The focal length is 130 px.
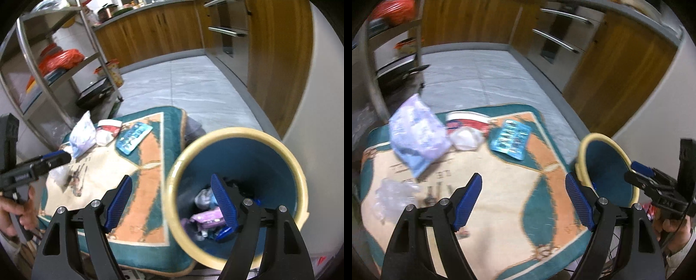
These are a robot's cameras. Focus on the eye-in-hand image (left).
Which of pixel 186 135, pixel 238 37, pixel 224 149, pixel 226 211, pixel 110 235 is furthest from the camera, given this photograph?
pixel 238 37

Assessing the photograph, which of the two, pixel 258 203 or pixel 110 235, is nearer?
pixel 110 235

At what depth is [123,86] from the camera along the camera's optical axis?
122.2 centimetres

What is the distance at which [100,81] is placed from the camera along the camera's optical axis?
828mm

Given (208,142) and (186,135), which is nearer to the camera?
(208,142)

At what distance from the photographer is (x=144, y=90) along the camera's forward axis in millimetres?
1032

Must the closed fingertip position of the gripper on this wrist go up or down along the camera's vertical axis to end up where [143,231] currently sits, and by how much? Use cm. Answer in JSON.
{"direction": "down", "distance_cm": 12.2}

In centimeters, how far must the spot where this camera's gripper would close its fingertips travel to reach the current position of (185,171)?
11.0

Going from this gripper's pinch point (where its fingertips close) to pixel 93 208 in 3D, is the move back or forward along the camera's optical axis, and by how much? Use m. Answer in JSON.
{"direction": "back", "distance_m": 0.066}

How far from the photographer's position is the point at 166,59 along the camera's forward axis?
140.4 cm

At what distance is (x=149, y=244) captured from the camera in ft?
0.570

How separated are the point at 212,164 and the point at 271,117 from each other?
364 millimetres

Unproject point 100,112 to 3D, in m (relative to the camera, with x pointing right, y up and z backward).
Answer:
(-0.469, 0.194, -0.755)

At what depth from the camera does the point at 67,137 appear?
44.5cm

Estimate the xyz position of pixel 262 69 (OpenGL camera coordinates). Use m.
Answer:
(0.364, 0.298, -0.384)

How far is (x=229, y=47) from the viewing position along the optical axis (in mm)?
616

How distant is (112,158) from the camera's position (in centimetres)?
32.1

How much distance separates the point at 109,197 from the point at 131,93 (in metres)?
1.121

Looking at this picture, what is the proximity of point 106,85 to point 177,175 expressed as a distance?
2.885ft

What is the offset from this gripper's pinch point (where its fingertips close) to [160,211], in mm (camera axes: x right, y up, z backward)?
(-23, -85, -80)

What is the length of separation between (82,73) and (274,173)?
1.457 meters

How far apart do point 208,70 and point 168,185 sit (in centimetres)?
114.8

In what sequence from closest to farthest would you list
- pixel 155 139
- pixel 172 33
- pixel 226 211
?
1. pixel 226 211
2. pixel 155 139
3. pixel 172 33

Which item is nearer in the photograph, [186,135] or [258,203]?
[258,203]

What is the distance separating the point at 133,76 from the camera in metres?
1.344

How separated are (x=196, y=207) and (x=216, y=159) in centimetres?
18.3

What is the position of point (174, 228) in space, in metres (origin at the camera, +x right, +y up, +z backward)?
(0.003, -0.124, -0.162)
